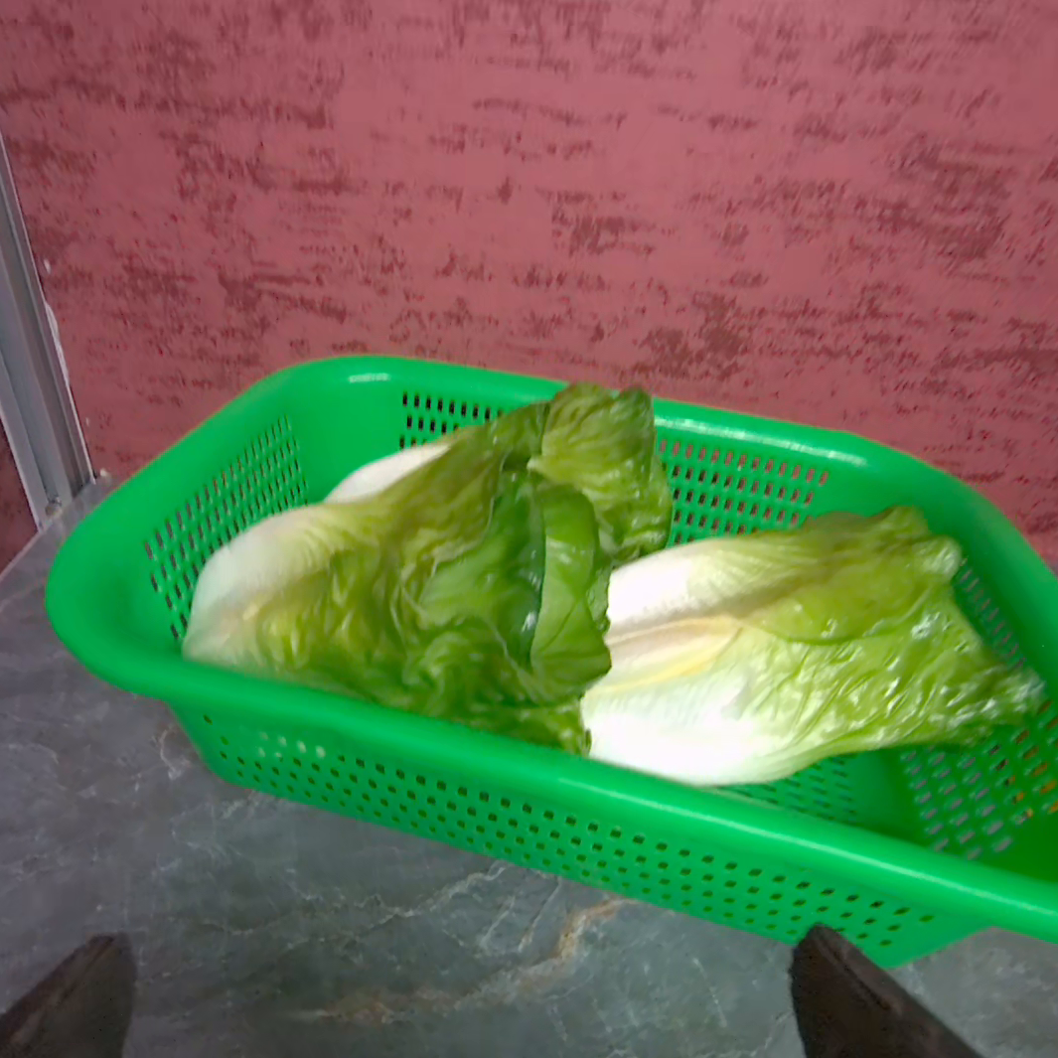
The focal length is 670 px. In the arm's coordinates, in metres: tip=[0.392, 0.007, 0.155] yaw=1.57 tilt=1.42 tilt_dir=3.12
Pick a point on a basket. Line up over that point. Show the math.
Basket: pixel (650, 822)
Spot straight below the gripper: below the image
Gap right in the image ≈ 0.055 m
Gap up in the image ≈ 0.062 m
Image right, in the arm's axes = (cos(yaw), sin(yaw)) = (cos(1.57), sin(1.57)) = (0.001, 1.000)
Image up, in the arm's axes = (-sin(yaw), cos(yaw)) = (-1.000, 0.001)
Move = gap right × image right + gap up × image up = 0.055 × (0.001, 1.000) + 0.062 × (-1.000, 0.001) = (-0.062, 0.055) m
Target = tip + move = (0.392, 0.007) + (-0.062, 0.055) = (0.330, 0.062) m
Length of the move = √((-0.062)² + 0.055²) = 0.083 m
Lined up to begin with (within 0.02 m)? 0.083 ≥ 0.02, so no
